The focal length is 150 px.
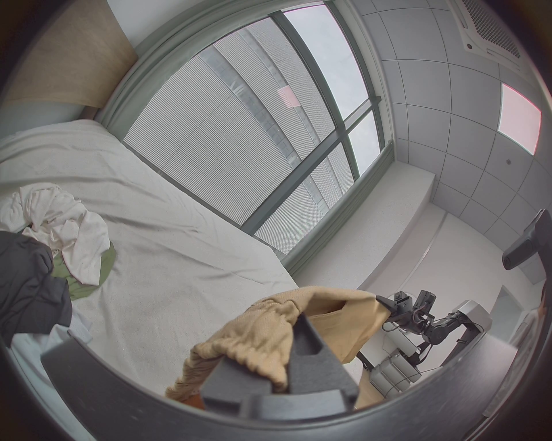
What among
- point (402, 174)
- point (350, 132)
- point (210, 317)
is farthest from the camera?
point (402, 174)

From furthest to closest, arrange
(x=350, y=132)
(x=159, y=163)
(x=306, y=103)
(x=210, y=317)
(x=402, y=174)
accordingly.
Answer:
(x=402, y=174) > (x=350, y=132) > (x=306, y=103) > (x=159, y=163) > (x=210, y=317)

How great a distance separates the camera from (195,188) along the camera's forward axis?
113.4 cm

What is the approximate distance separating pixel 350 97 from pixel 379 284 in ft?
9.107

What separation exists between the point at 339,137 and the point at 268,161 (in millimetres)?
881

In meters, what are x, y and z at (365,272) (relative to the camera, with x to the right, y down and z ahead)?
(1.168, 0.663, 1.674)

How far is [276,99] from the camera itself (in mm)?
1093

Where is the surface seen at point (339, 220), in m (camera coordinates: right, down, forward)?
(0.928, 0.004, 2.026)

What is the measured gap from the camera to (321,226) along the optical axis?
1.895 m

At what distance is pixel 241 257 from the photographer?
904 mm

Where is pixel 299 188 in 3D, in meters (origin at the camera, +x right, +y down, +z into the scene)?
(0.261, -0.348, 1.579)

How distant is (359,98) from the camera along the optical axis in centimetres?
147.5

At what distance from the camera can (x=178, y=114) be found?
80.4 centimetres

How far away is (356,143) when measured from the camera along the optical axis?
5.659 ft

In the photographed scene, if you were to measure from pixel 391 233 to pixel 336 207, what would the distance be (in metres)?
0.853

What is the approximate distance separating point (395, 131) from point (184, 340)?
9.753 feet

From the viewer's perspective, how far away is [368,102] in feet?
4.943

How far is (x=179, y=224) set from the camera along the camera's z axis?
0.619m

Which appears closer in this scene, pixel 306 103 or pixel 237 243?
pixel 237 243

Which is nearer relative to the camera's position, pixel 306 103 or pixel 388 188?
pixel 306 103

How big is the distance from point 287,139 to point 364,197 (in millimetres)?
1531

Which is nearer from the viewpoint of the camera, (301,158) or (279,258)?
(301,158)

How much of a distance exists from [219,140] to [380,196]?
228.7 cm
